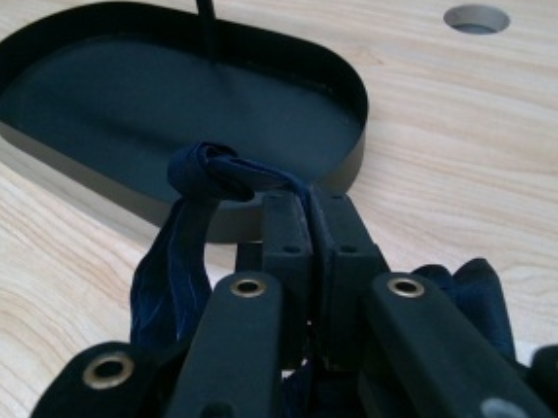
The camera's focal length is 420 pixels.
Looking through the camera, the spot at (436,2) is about 36.5 centimetres away.
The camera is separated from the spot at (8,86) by 33.3 centimetres.
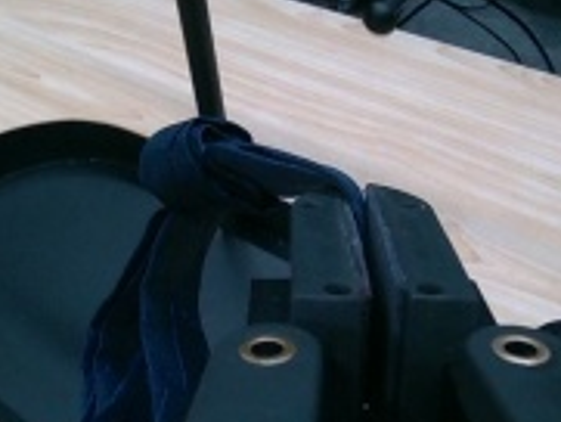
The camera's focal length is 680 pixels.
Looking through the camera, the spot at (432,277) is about 8.3 centimetres away.
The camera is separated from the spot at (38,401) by 29.3 centimetres.
